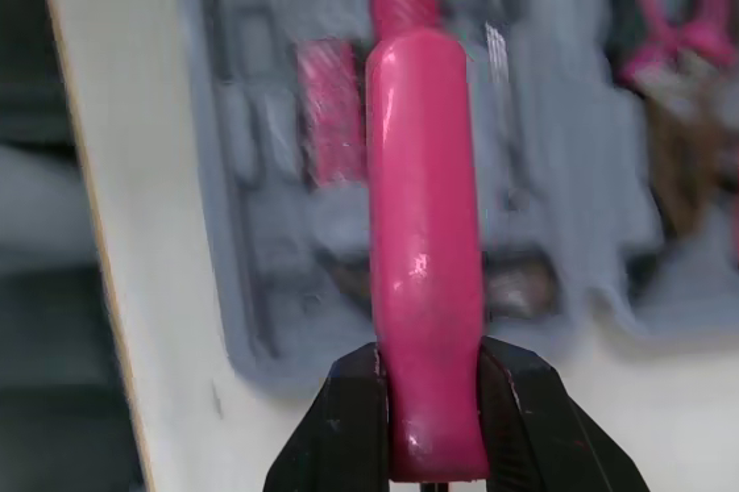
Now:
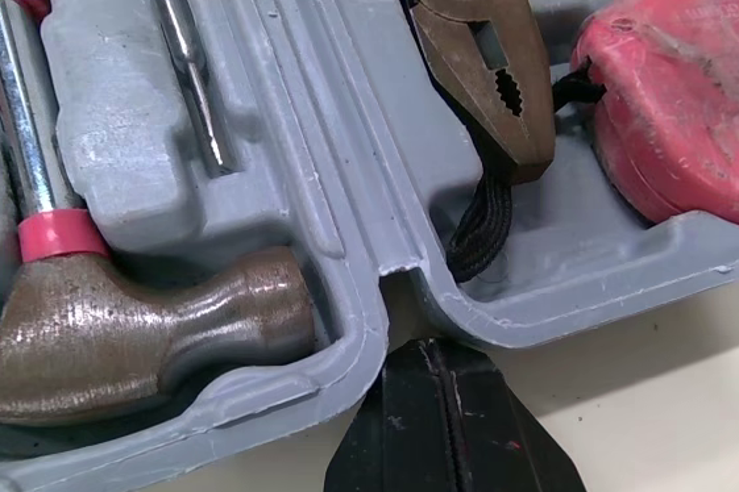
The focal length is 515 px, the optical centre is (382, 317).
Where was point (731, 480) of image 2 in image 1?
[727, 421]
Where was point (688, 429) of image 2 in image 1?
[713, 391]
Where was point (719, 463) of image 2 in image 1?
[724, 411]
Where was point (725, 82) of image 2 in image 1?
out of view
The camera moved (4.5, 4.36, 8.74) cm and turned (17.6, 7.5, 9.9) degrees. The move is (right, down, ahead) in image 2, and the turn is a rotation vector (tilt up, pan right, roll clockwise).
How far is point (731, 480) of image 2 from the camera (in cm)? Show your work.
In image 1: (727, 421)
Lens distortion: small
With the camera's turn undone = (727, 421) rotated by (-17.6, -7.5, -9.9) degrees = (689, 526)
Shift in y = 526 − 480 = 46 px
Pixels from centre = 526 − 317 = 209 px
Depth = (focal length × move down − pixels from centre × move ahead) ÷ shift = (515 × 4.36 − 209 × 8.74) ÷ 46 = (2245.4 − 1826.66) ÷ 46 = 418.74 ÷ 46 = 9.1 cm
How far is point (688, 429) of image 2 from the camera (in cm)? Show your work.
In image 1: (713, 391)
Lens distortion: small
With the camera's turn undone = (713, 391) rotated by (-17.6, -7.5, -9.9) degrees = (666, 497)
Shift in y = 497 − 429 = 68 px
Pixels from centre = 497 − 317 = 180 px
Depth = (focal length × move down − pixels from centre × move ahead) ÷ shift = (515 × 4.36 − 180 × 8.74) ÷ 68 = (2245.4 − 1573.2) ÷ 68 = 672.2 ÷ 68 = 9.9 cm
